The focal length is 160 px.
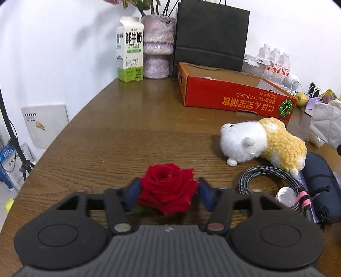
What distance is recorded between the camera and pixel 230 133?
7.77 inches

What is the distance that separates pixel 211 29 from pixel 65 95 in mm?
743

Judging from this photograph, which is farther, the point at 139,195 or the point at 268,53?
the point at 268,53

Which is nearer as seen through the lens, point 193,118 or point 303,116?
point 193,118

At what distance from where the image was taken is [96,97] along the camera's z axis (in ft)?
1.219

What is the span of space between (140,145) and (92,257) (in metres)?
0.191

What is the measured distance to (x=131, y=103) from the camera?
1.123ft

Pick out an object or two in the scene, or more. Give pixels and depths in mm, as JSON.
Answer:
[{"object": "red fabric rose", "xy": [167, 188], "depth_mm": 126}]

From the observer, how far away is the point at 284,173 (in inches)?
6.49

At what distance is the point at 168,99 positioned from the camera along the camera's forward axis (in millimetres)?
377

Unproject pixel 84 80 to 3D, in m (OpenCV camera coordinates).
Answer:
(-0.406, -0.293, 0.636)

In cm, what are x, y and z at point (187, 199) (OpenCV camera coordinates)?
(1.4, 4.7, 12.5)

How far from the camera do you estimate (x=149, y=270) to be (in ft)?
0.121

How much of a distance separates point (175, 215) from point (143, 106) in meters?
0.253

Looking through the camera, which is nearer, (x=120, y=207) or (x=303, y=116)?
(x=120, y=207)

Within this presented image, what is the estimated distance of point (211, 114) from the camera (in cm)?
32.7

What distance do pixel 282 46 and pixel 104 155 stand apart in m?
0.846

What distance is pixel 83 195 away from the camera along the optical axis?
0.083 metres
